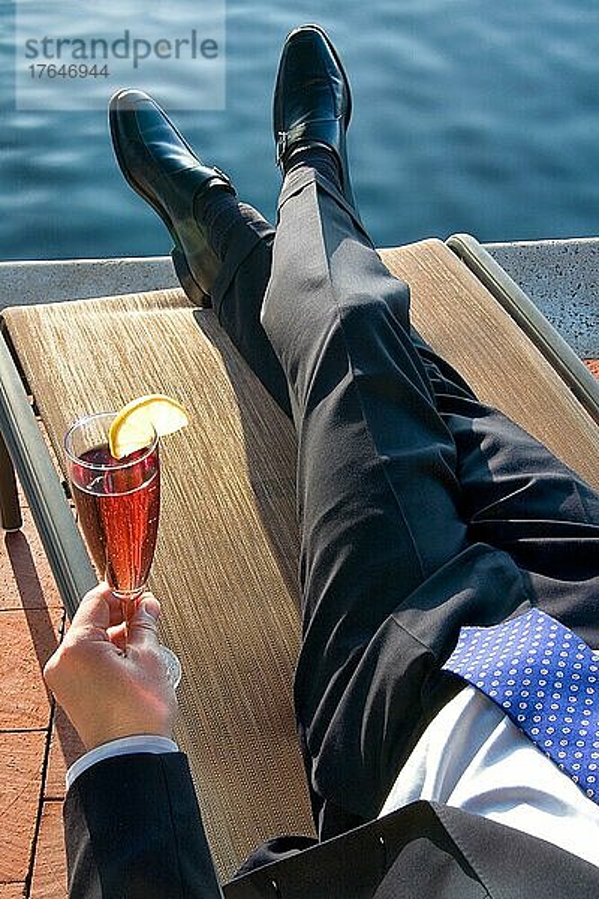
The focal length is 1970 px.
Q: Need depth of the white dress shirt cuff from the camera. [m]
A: 1.27 metres
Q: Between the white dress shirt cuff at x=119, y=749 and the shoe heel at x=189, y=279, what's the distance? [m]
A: 0.94 metres
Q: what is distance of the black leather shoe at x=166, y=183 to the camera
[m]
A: 2.24 metres
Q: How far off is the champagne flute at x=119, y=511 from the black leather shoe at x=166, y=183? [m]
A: 0.94 metres
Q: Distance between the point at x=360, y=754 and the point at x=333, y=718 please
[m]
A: 0.04 metres
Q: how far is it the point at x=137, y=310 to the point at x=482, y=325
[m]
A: 0.37 metres
